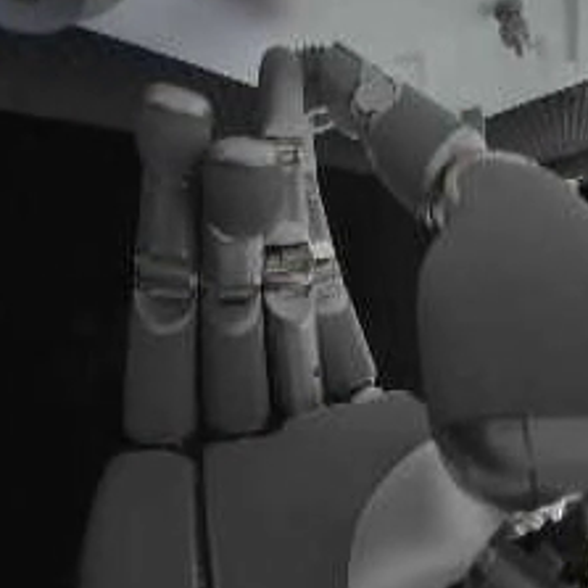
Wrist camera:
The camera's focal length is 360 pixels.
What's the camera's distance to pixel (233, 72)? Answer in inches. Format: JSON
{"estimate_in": 6.3}
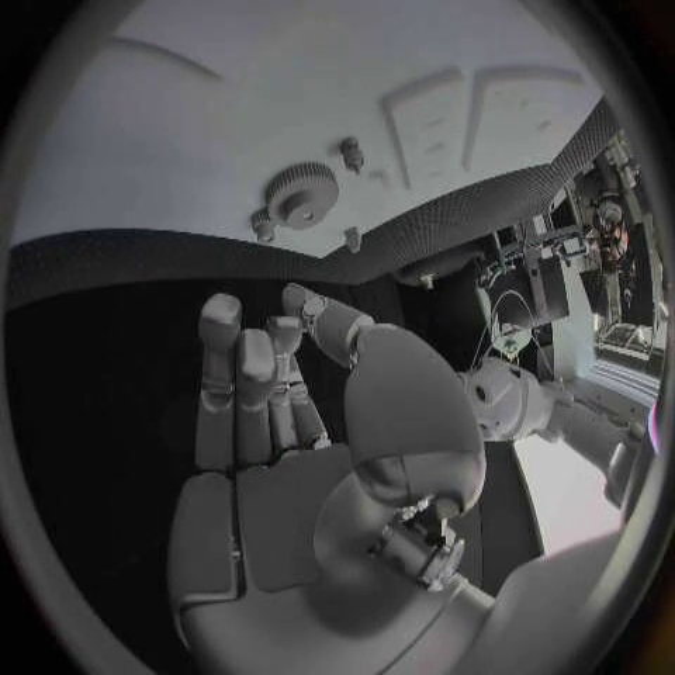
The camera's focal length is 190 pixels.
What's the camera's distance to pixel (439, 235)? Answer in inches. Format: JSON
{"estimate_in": 14.5}
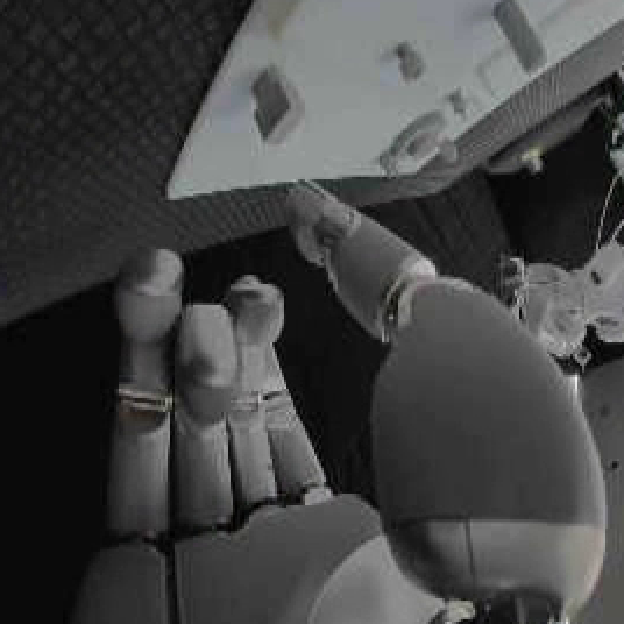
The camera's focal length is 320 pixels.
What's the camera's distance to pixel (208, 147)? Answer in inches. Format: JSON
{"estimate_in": 6.2}
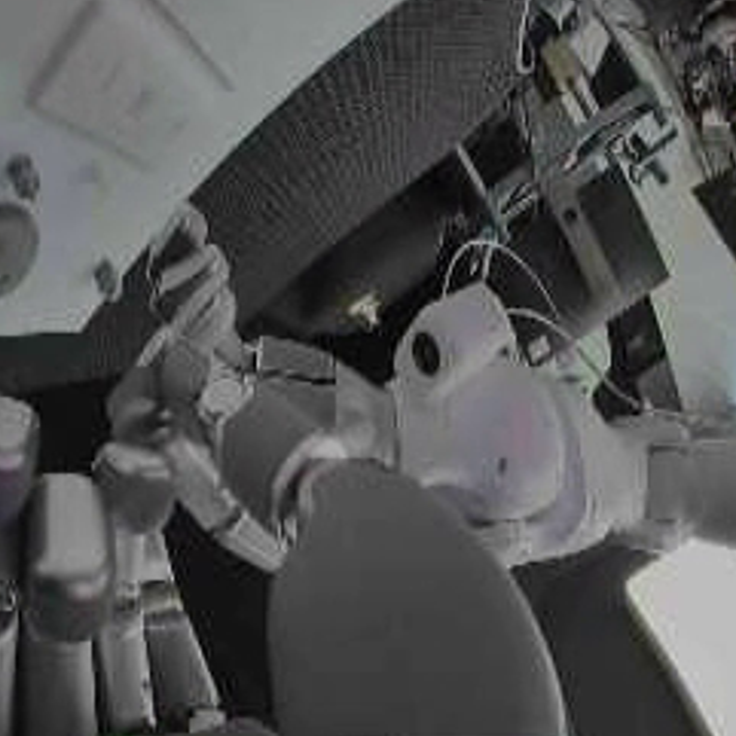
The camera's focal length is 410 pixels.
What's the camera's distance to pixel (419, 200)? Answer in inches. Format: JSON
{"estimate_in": 52.1}
